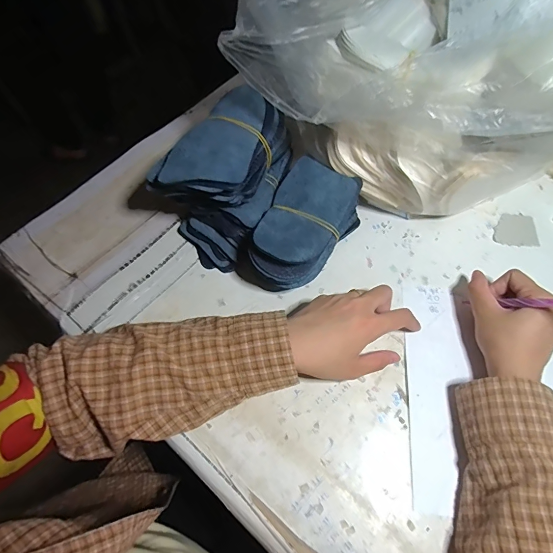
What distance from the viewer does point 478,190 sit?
379 millimetres

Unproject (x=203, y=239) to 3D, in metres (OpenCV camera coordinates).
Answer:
(-0.082, -0.041, 0.408)

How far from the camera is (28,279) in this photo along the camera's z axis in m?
0.404

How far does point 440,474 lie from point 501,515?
2.12 inches

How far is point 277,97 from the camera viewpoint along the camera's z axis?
13.18 inches

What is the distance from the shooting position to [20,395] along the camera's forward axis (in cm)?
28.6

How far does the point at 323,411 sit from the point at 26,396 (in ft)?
0.808

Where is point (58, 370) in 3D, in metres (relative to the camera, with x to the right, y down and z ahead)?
(-0.180, 0.078, 0.303)

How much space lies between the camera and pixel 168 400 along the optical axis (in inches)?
11.80

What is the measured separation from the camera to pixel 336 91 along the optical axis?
0.325 meters

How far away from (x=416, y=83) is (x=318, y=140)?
110mm

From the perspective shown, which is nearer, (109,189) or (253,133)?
(253,133)

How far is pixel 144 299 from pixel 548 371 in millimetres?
412

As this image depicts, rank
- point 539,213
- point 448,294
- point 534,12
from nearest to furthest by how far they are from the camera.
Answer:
point 534,12
point 448,294
point 539,213

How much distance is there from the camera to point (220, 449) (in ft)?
1.052

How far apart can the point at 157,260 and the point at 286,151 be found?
7.50 inches

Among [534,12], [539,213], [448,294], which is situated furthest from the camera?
[539,213]

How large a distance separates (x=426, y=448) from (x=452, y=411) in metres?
0.043

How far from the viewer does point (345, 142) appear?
1.236 feet

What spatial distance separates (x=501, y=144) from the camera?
32.7 centimetres

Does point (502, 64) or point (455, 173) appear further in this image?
point (455, 173)

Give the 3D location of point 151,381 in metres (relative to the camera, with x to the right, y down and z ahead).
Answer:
(-0.102, 0.086, 0.298)

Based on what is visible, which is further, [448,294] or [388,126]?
[448,294]
